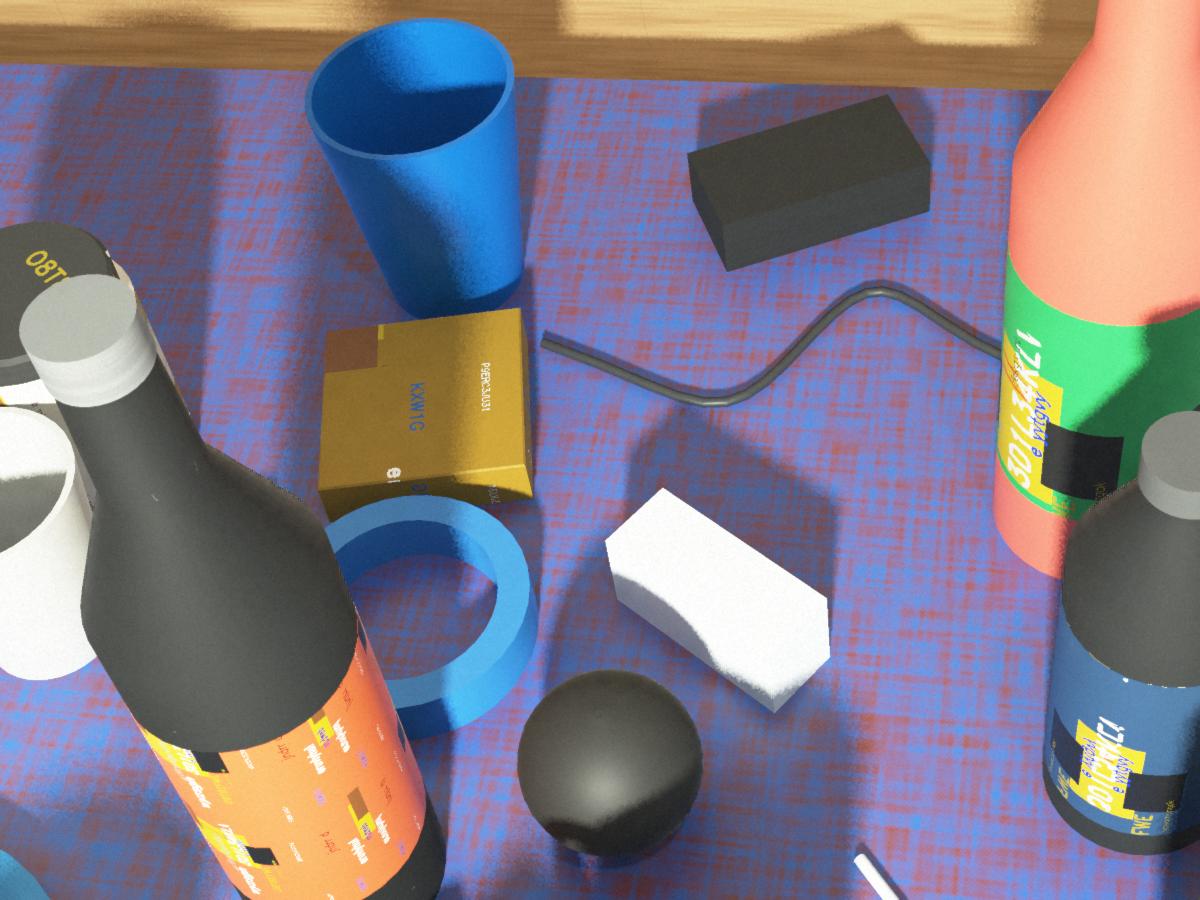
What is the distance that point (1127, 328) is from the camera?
639mm

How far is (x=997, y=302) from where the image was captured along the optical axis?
852 mm

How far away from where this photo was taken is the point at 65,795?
751mm

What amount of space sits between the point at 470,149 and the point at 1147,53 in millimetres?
308

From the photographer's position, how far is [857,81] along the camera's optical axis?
3.423 feet

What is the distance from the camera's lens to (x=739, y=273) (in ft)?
2.893

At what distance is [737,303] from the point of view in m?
0.870

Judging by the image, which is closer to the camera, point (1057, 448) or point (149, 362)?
point (149, 362)

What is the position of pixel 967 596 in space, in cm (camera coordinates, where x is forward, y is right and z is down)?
(75.8, 14.4, 5.7)

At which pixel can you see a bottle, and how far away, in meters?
(230, 629), 0.543 meters

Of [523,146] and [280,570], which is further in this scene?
[523,146]

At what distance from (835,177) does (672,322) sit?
0.098m

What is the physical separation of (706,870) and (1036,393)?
0.208 m

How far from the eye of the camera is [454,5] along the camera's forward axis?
3.452 feet

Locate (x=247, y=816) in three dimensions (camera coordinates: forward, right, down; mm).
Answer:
(609, -111, 115)

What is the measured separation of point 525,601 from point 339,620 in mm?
181

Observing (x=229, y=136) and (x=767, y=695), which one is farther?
(x=229, y=136)

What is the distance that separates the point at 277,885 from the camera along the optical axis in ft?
2.121
